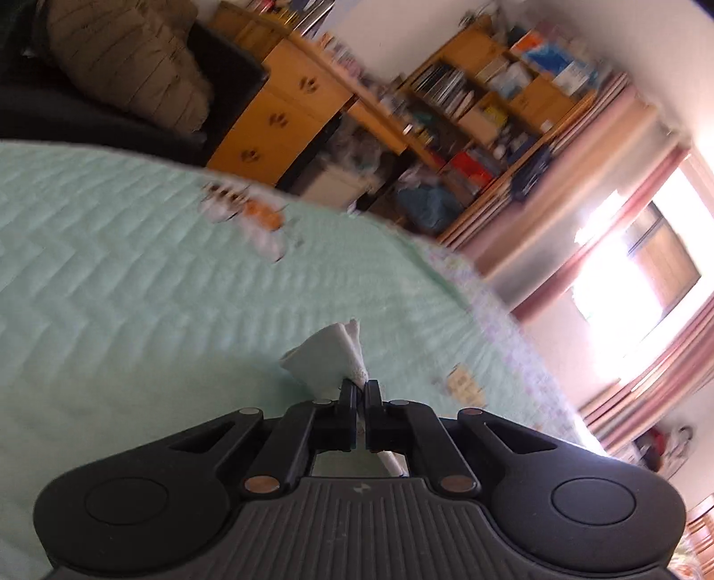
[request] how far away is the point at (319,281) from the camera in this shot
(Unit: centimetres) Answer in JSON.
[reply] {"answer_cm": 31.4}
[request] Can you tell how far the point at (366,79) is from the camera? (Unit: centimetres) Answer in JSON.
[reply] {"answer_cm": 161.9}
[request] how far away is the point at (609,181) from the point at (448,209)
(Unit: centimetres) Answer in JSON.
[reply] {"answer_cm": 122.8}
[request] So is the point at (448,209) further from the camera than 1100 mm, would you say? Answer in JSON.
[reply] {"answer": true}
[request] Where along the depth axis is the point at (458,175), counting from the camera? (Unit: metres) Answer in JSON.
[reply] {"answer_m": 1.860}
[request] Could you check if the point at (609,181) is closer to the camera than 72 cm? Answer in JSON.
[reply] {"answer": false}
